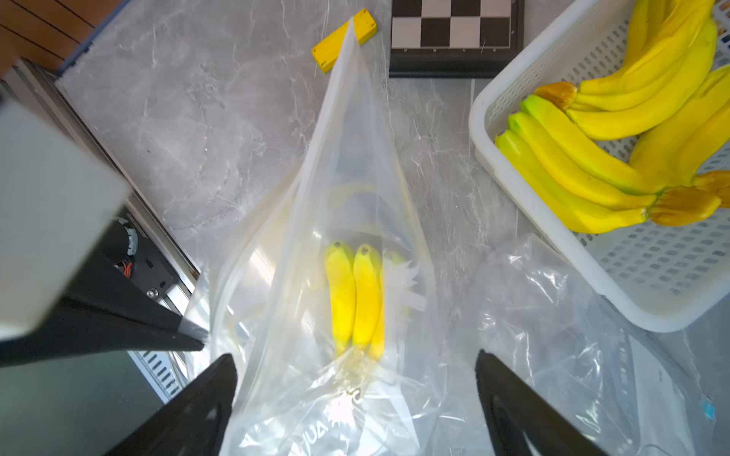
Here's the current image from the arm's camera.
Using the bag at (533, 314) as the anchor, say whether the small yellow block at (325, 53) is right or left of it in the image.
(A) left
(B) right
Answer:
(A) left
Is the gap between the gripper fingertips and the banana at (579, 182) at most 20 centimeters, measured in a straight line?
(A) Yes
(B) No
Answer:
(B) No
As seen in the frame, should the banana be carried up or down to reach the bag at (533, 314)?
(A) down
(B) up
Answer:
(A) down
The small yellow block at (325, 53) is the goal: which vertical direction on screen gets the bag at (533, 314) there?
(A) down
(B) up
Answer:
(B) up
